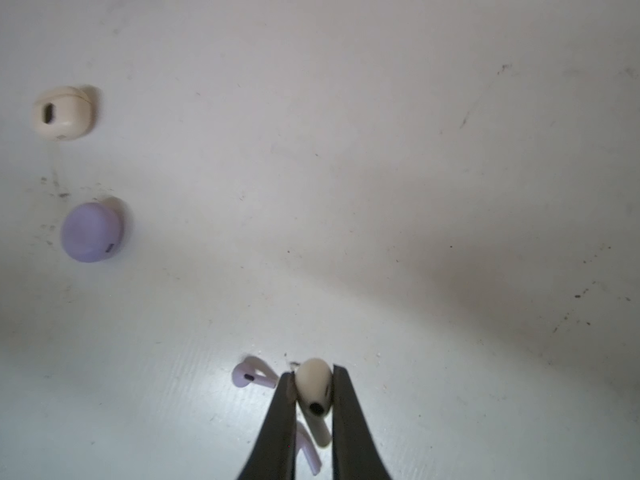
(1) Judging by the image, how wide do you think the cream case located at (62, 113) is?
[1] 38 mm [2] 60 mm
Solution: [2]
(2) Let me know the depth of the cream case located at (62, 113).
[1] 152 mm [2] 259 mm [3] 443 mm
Solution: [2]
(3) In this picture, how far from the camera is the shut lilac case located at (91, 230)?
[1] 142 mm [2] 403 mm [3] 239 mm [4] 84 mm
Solution: [3]
